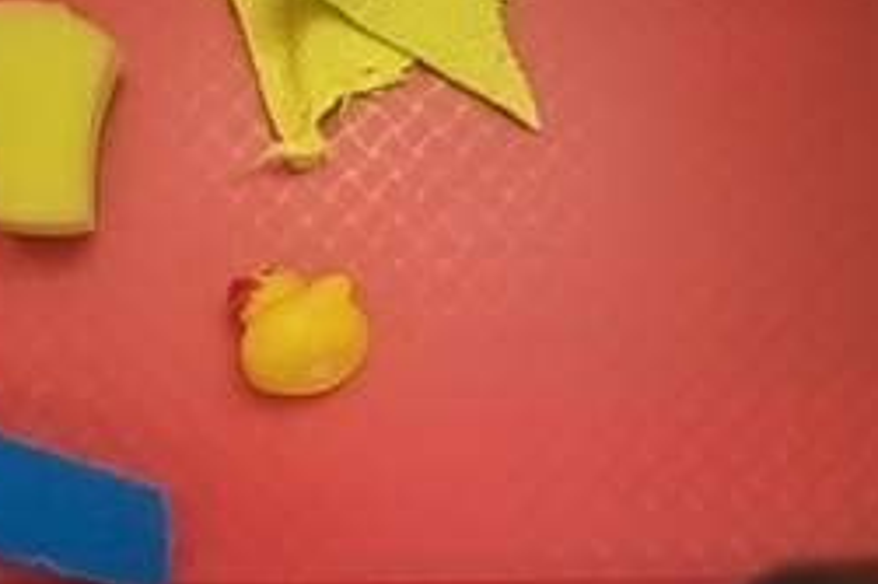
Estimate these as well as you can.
An arm moving in from the image's right side grabs the first object it reaches horizontally. Which is it, the yellow sponge or the yellow duck?
Answer: the yellow duck
In the camera's view, which way would the yellow duck need to slide to line up with the yellow sponge: left or right?
Answer: left
